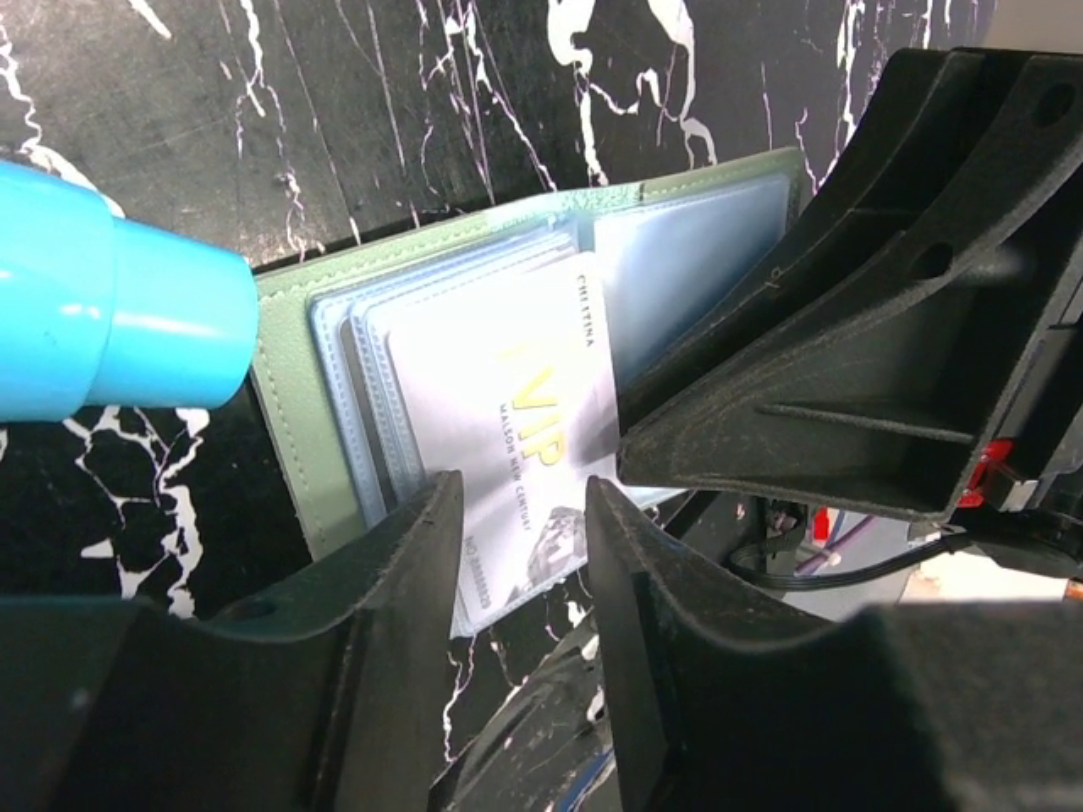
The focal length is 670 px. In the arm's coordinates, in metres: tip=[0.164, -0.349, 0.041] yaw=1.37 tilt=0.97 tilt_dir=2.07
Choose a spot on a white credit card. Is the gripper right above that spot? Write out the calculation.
White credit card: pixel (501, 362)
Going straight down, the gripper lands at: (485, 478)
Gap right in the picture ≈ 0.004 m
Gap up in the picture ≈ 0.027 m
Picture right, in the arm's axes = (cos(yaw), sin(yaw)) = (cos(1.37), sin(1.37)) = (0.199, 0.980)
Picture up, in the arm's axes = (-sin(yaw), cos(yaw)) = (-0.980, 0.199)
Move = gap right × picture right + gap up × picture up = 0.004 × (0.199, 0.980) + 0.027 × (-0.980, 0.199) = (-0.026, 0.009) m
Goal = tip + move = (0.164, -0.349) + (-0.026, 0.009) = (0.138, -0.340) m
Distance to move = √((-0.026)² + 0.009²) = 0.028 m
Lined up (within 0.02 m)? 0.028 ≥ 0.02, so no
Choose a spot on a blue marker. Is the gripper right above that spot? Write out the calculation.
Blue marker: pixel (122, 312)
Going straight down, the gripper lands at: (485, 478)
Gap right in the picture ≈ -0.074 m
Gap up in the picture ≈ 0.049 m
Picture right, in the arm's axes = (cos(yaw), sin(yaw)) = (cos(1.37), sin(1.37)) = (0.199, 0.980)
Picture up, in the arm's axes = (-sin(yaw), cos(yaw)) = (-0.980, 0.199)
Move = gap right × picture right + gap up × picture up = -0.074 × (0.199, 0.980) + 0.049 × (-0.980, 0.199) = (-0.063, -0.063) m
Goal = tip + move = (0.164, -0.349) + (-0.063, -0.063) = (0.101, -0.412) m
Distance to move = √((-0.063)² + (-0.063)²) = 0.089 m
Lined up (within 0.02 m)? 0.089 ≥ 0.02, so no
